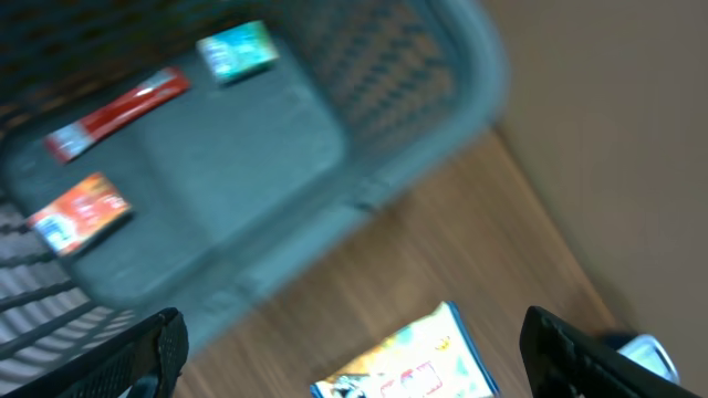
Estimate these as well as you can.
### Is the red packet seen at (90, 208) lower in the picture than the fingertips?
no

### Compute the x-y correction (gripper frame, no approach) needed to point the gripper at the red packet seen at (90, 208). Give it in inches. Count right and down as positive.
[-11, 4]

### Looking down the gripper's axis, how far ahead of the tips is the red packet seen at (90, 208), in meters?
0.26

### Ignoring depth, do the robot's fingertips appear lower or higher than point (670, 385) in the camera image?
higher

